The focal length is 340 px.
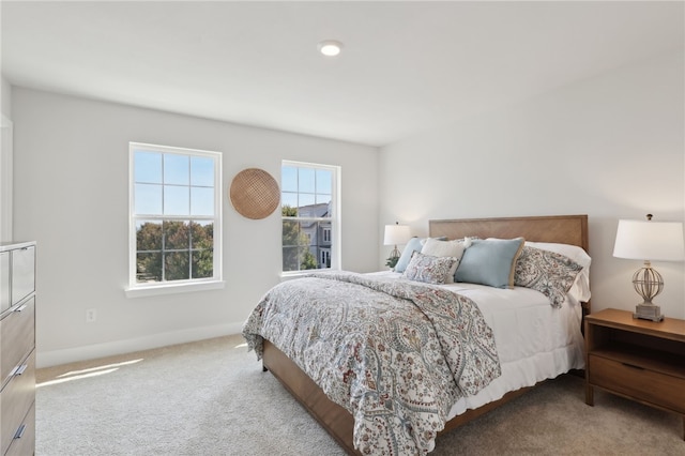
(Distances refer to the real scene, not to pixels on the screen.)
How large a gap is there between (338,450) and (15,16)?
302 centimetres

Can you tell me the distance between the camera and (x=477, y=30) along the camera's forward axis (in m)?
2.10

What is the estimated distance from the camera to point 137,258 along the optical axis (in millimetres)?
3480

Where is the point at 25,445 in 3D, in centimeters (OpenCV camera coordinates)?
(-132, 91, 143)

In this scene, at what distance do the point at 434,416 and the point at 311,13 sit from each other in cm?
215

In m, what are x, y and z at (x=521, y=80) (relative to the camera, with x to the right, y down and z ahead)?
(1.48, -1.21, 2.83)

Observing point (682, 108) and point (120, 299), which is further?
point (120, 299)

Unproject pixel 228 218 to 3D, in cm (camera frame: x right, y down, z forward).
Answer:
(-129, -10, 389)

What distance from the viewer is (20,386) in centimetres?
134

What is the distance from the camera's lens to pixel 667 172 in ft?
7.94

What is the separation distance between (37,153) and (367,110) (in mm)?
2991

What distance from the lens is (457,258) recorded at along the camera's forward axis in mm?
2887

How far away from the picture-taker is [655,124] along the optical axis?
2.48 m

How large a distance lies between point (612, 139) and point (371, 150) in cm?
294

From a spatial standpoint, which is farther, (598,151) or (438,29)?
(598,151)

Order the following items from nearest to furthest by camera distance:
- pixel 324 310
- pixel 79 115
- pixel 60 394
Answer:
pixel 324 310 < pixel 60 394 < pixel 79 115

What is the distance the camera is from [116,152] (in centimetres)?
331

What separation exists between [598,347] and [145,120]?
4.32 metres

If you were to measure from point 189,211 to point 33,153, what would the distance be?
53.4 inches

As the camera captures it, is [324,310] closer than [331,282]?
Yes

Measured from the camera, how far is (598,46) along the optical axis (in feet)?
7.59

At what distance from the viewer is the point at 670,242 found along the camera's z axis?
6.86ft

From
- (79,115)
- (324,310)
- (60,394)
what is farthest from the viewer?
(79,115)
